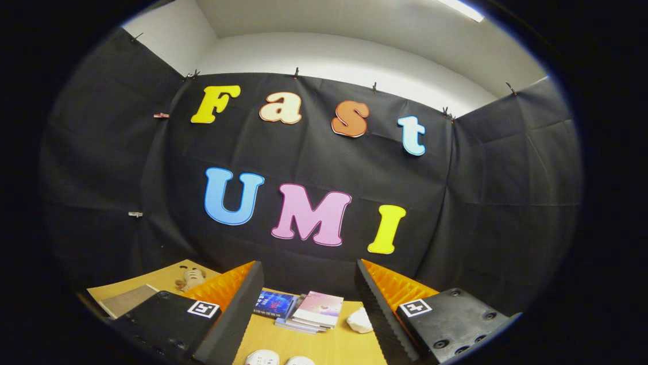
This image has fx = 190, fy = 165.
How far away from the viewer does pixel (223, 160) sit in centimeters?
100.2 cm.

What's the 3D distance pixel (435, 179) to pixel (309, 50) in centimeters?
156.8 cm.

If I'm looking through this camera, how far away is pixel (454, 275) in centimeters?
77.1 cm.

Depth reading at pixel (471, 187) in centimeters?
92.2 cm.

